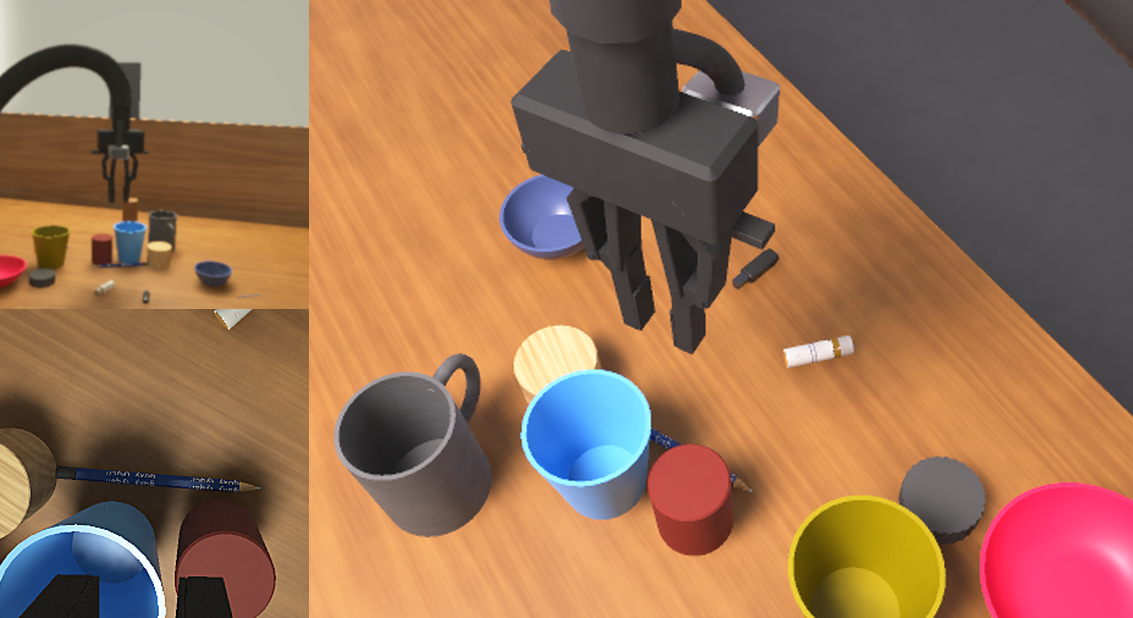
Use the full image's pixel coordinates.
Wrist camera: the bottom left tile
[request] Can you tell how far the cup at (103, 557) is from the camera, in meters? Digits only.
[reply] 0.284
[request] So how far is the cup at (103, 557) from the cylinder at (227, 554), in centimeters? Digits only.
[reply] 9.9
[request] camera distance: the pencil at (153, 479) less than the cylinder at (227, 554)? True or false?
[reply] False
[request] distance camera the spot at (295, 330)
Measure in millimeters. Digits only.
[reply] 250
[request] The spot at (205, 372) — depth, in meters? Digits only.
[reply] 0.260
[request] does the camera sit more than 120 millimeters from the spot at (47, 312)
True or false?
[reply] True
